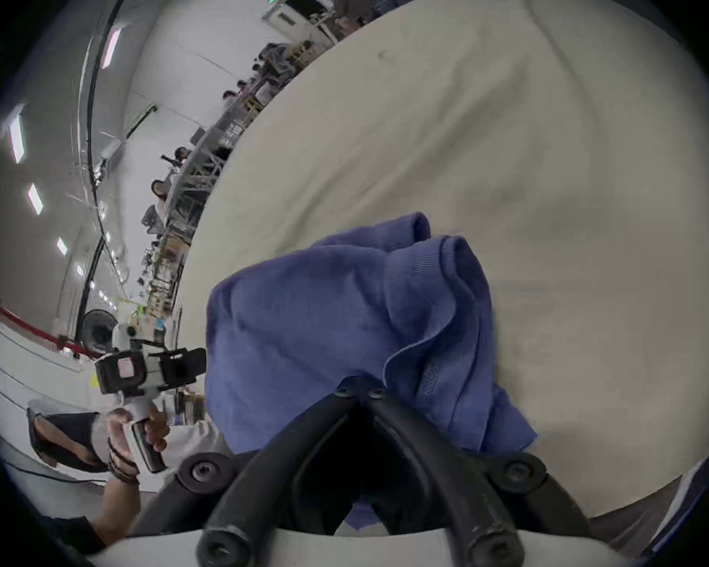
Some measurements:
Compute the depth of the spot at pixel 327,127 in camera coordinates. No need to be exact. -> 30 centimetres
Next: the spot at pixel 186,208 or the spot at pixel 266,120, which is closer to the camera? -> the spot at pixel 266,120
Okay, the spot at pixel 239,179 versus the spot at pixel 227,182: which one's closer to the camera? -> the spot at pixel 239,179
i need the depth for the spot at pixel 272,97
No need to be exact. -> 336 centimetres
